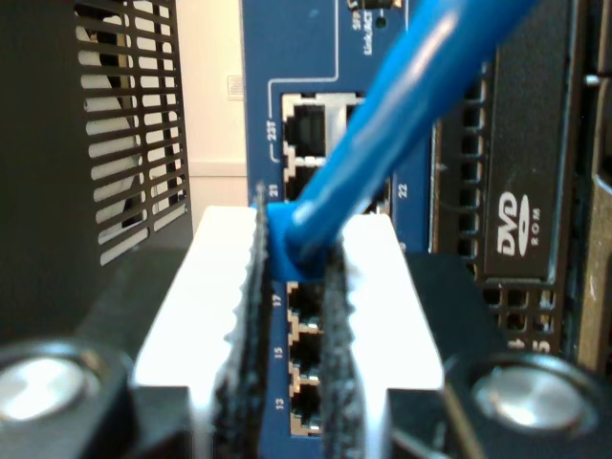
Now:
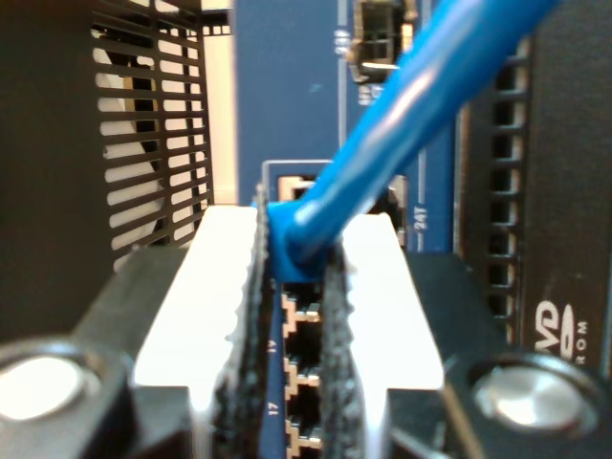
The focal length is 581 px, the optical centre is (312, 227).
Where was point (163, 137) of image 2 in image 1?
[138, 93]
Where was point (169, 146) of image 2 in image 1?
[145, 103]
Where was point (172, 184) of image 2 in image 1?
[148, 141]
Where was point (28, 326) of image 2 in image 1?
[17, 269]
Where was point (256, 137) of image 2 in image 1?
[262, 58]
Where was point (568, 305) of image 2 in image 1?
[525, 195]
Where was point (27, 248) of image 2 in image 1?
[14, 193]
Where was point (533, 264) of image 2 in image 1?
[497, 161]
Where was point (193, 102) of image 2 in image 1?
[165, 61]
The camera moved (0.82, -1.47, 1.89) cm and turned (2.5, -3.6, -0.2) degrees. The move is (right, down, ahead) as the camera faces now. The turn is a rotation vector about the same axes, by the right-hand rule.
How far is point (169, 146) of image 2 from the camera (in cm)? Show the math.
Same point in image 1: (145, 103)
Lens distortion: small
Without the rotation = (145, 103) rotated by (-2.5, 3.6, 0.2) degrees = (185, 131)
Shift in x = 185 - 169 = 16 px
Pixels from centre = 185 - 312 = -127 px
Depth = (focal length * move right - pixels from centre * move ahead) / shift = (581 * 0.82 - (-127) * 1.89) / 16 = (476.42 - (-240.03)) / 16 = 716.45 / 16 = 44.8 cm
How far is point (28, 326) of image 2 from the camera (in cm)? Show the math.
Same point in image 1: (17, 269)
Lens distortion: small
Without the rotation = (17, 269) rotated by (-2.5, 3.6, 0.2) degrees = (60, 292)
Shift in y = 292 - 326 = -34 px
Pixels from centre = 292 - 227 = 65 px
Depth = (focal length * move down - pixels from centre * move ahead) / shift = (581 * (-1.47) - 65 * 1.89) / (-34) = (-854.07 - 122.85) / (-34) = -976.92 / (-34) = 28.7 cm
